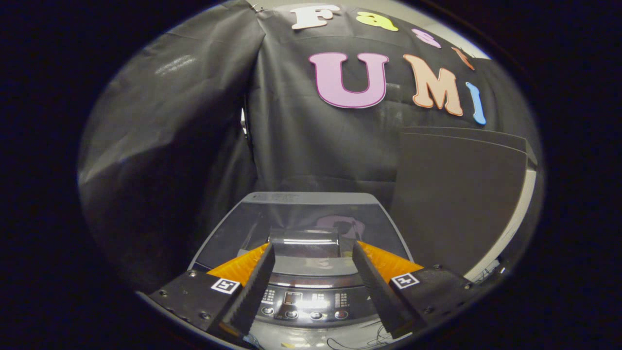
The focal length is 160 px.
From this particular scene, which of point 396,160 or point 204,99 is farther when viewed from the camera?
point 396,160

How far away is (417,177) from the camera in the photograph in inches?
10.75

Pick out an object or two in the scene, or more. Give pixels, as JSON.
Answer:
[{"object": "washing machine lid", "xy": [272, 228]}, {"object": "shiny handle strip", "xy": [305, 236]}, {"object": "curved control panel", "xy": [304, 304]}]

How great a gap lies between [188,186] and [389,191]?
58.3 cm

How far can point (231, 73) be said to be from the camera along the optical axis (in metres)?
0.297

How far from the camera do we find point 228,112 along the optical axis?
0.360 m

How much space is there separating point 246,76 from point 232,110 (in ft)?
0.453

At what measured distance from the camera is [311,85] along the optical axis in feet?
1.280

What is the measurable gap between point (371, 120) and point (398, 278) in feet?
1.509

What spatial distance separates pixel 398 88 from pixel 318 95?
267 millimetres

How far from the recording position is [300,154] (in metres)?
0.475

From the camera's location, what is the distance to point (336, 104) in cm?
40.2

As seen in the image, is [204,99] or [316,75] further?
[316,75]

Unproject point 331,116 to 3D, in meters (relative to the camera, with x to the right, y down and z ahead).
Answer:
(0.046, -0.213, 0.420)

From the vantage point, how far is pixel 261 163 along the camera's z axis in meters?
0.491

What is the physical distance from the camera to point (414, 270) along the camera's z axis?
0.076 metres

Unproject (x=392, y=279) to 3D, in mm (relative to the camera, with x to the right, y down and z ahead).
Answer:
(44, 64, 67)

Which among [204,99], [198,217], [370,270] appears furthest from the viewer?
[198,217]
